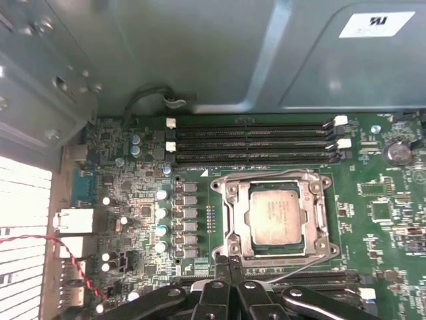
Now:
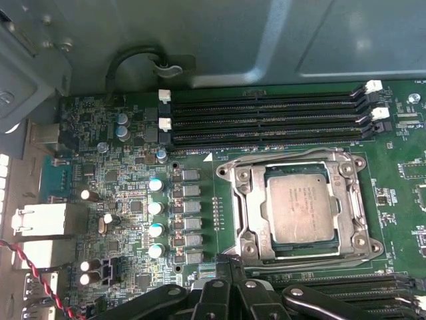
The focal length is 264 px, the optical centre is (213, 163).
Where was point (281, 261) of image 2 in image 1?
[258, 258]
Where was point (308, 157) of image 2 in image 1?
[285, 176]
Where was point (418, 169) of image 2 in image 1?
[373, 189]
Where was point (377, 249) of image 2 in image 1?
[334, 251]
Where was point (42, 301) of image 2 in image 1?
[72, 282]
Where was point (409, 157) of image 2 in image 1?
[366, 178]
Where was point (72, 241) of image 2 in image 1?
[94, 237]
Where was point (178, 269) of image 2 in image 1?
[177, 261]
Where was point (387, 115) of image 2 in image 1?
[349, 145]
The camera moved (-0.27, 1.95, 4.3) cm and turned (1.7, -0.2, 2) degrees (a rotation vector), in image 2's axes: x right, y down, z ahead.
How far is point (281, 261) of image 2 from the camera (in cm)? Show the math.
Same point in image 1: (258, 258)
Lens distortion: small
With the camera's turn undone = (258, 258) rotated by (-1.7, 0.2, -2) degrees = (263, 265)
Shift in x = 263 - 281 = -18 px
Pixels from centre = 263 - 213 = 50 px
Depth = (focal length * move right - pixels from centre * move ahead) / shift = (264 * (-0.27) - 50 * 4.3) / (-18) = (-71.28 - 215) / (-18) = -286.28 / (-18) = 15.9 cm
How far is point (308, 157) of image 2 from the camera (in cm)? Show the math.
Same point in image 1: (285, 176)
Lens distortion: small
With the camera's turn undone = (285, 176) rotated by (-1.7, 0.2, -2) degrees = (287, 181)
Shift in y = 181 - 157 = 24 px
Pixels from centre = 181 - 163 = 18 px
Depth = (focal length * move down - pixels from centre * move ahead) / shift = (264 * 1.95 - 18 * 4.3) / 24 = (514.8 - 77.4) / 24 = 437.4 / 24 = 18.2 cm
